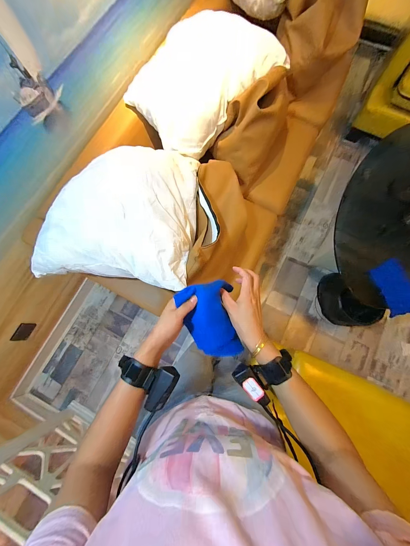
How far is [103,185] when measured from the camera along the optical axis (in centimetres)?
66.2

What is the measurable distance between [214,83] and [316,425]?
1.098 metres

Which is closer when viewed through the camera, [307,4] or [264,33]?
[264,33]

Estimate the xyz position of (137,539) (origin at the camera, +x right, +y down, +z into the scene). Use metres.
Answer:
(-0.056, 0.220, 0.180)

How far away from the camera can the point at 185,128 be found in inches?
35.36

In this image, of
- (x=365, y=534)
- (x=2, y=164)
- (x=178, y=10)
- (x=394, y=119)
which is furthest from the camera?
(x=394, y=119)

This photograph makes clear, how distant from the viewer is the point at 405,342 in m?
1.346

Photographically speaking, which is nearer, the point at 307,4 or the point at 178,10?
the point at 307,4

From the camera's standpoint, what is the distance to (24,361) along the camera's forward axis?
1142mm

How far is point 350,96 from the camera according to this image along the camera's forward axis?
1.819 m

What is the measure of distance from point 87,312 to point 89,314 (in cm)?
1.9

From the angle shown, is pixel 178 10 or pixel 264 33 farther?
pixel 178 10

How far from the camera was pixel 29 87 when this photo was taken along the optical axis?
2.187 feet

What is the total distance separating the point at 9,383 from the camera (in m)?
1.080

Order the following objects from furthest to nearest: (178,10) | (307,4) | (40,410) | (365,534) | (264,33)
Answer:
(40,410)
(178,10)
(307,4)
(264,33)
(365,534)

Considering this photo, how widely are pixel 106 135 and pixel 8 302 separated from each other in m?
0.847

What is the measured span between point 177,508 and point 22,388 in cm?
156.6

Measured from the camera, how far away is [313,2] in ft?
2.987

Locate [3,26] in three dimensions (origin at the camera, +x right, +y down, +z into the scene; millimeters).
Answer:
(-525, -644, 567)

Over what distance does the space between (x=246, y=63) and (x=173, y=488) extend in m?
1.195

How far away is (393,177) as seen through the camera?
4.242 feet

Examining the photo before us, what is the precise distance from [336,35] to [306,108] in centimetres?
31.2

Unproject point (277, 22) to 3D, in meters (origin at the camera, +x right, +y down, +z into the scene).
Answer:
(0.363, -1.249, 1.082)
